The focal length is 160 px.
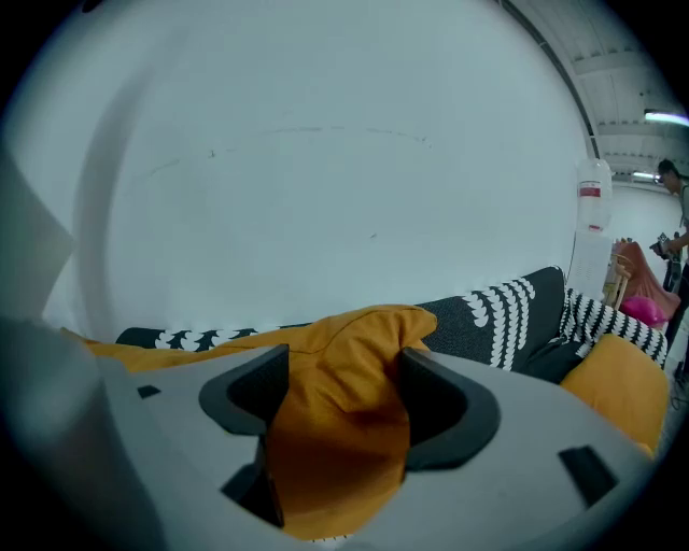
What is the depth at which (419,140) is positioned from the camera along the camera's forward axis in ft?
0.663

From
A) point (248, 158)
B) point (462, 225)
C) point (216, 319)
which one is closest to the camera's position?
point (248, 158)

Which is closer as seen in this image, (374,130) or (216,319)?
(374,130)

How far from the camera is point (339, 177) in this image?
0.201m

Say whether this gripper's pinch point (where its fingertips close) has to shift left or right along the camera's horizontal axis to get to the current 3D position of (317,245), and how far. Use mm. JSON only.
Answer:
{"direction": "left", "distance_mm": 30}

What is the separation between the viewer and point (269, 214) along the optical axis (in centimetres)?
19.7

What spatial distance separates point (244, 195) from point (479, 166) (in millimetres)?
413

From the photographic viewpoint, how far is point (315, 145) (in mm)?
184

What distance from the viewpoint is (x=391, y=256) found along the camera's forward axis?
0.243 meters

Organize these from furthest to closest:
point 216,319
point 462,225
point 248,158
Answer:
point 462,225 > point 216,319 > point 248,158

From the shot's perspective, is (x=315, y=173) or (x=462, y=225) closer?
(x=315, y=173)

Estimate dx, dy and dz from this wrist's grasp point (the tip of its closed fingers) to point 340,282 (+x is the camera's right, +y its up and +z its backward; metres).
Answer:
(0.002, 0.039, -0.132)

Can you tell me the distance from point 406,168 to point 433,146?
7.2 centimetres

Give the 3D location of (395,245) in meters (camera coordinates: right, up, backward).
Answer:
(0.078, 0.041, -0.240)

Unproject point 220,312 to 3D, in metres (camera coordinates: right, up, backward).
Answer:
(-0.194, -0.062, -0.215)

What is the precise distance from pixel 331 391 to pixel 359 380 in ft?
0.055

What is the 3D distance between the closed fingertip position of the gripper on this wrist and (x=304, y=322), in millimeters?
150

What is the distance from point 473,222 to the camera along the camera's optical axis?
0.257 meters

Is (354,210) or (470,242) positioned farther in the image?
(470,242)

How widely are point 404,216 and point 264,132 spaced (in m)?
0.232

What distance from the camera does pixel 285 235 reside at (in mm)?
208

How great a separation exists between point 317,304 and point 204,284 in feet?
0.581

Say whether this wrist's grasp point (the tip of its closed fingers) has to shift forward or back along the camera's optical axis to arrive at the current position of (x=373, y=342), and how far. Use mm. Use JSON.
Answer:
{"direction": "back", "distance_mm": 25}

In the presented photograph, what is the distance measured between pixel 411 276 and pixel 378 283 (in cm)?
6.0

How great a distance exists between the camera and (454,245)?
10.27 inches

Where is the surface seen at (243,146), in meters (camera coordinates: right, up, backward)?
(-0.134, 0.169, -0.165)

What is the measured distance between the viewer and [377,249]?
23.6 centimetres
